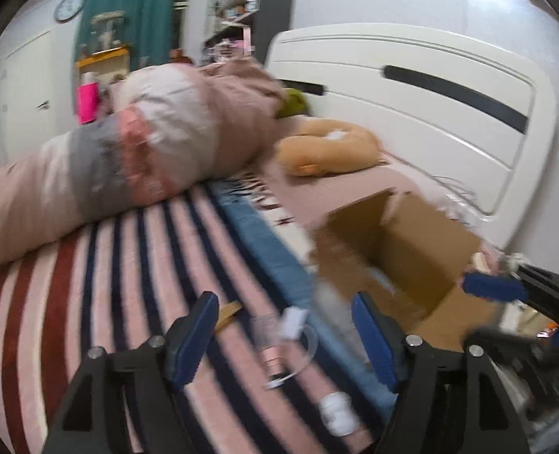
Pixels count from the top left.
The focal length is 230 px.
Along the optical axis, point x=229, y=277 is offset behind the small rose-metal cylinder at x=272, y=359 by 13 cm.
The camera is separated from the striped blanket at x=116, y=279 by 36 cm.
Point x=291, y=352 lies at roughly 29 cm from the camera.
Of point x=201, y=273 and point x=184, y=160, the one nearer the lens is point x=201, y=273.
